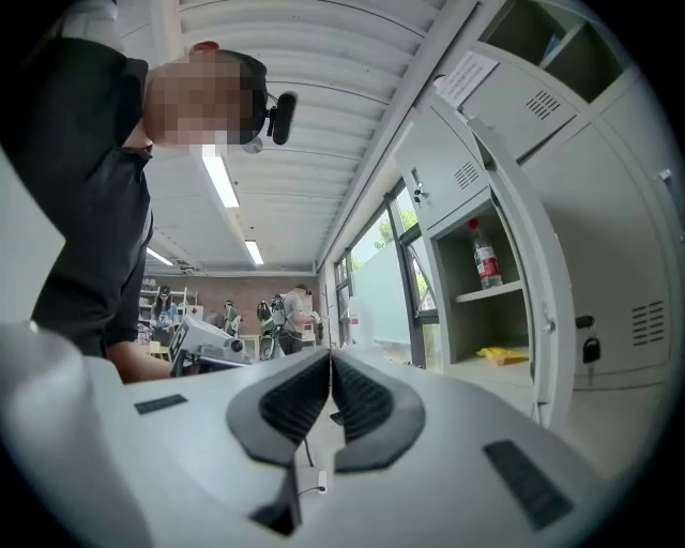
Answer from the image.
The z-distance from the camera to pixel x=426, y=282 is 1.5 meters.
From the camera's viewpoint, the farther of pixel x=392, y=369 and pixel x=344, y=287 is pixel x=344, y=287.
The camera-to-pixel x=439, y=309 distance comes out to 0.5 meters.
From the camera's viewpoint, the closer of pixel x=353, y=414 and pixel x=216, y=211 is pixel x=353, y=414.
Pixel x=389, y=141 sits 1.3 meters from the camera.
